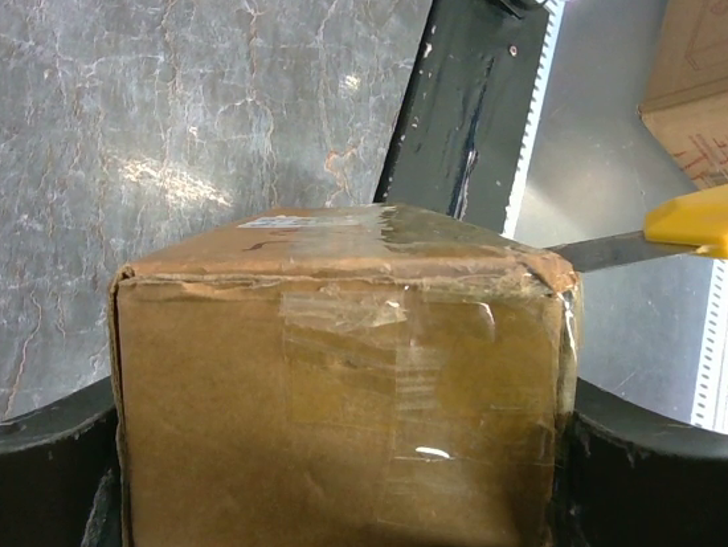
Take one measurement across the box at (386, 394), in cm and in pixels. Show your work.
Real size ≈ 7.0 cm
Edges: (117, 394), (572, 394)
Size in pixels = 572 - 117 = 455 px
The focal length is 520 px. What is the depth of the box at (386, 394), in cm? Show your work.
Depth = focal length · real size / size in pixels = 520 · 7.0 / 455 = 8.0 cm
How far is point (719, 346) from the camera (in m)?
0.611
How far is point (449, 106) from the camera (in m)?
0.388
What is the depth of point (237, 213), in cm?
30.0
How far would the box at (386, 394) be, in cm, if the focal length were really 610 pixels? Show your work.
Depth = focal length · real size / size in pixels = 610 · 7.0 / 455 = 9.4 cm
